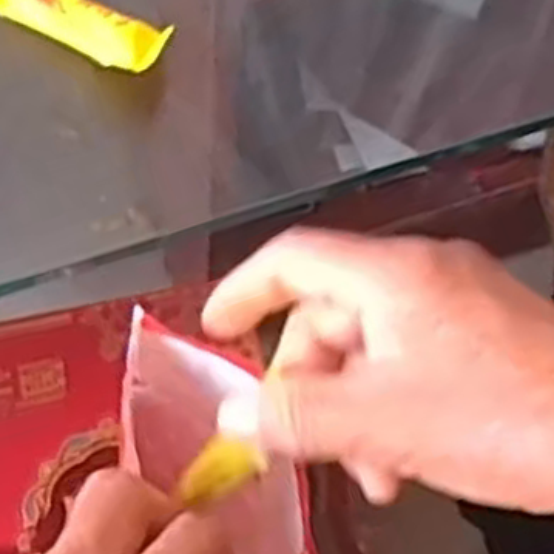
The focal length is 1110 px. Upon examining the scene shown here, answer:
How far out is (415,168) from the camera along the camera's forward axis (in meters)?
0.823

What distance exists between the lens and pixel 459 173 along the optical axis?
825 mm

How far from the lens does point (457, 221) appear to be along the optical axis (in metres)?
0.833

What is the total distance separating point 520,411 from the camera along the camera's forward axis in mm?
284

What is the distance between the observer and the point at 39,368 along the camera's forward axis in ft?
2.062

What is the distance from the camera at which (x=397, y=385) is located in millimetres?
300

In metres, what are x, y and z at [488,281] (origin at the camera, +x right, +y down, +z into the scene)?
(0.057, 0.001, 0.309)

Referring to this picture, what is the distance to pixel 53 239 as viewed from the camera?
2.958 feet

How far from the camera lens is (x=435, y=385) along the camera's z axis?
0.295 meters

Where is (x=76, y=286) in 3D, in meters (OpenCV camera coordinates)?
(-0.165, 0.008, 0.899)

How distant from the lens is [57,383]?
2.051 feet

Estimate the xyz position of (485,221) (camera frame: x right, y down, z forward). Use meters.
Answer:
(0.154, -0.042, 0.839)
